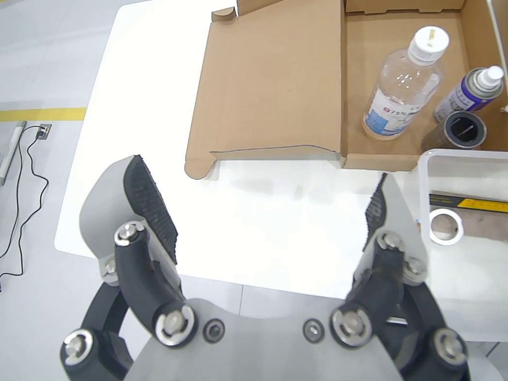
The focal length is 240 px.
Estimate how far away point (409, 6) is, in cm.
39.9
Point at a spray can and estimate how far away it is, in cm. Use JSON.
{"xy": [480, 85], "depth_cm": 26.5}
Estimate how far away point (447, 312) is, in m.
0.302
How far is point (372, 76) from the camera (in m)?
0.398
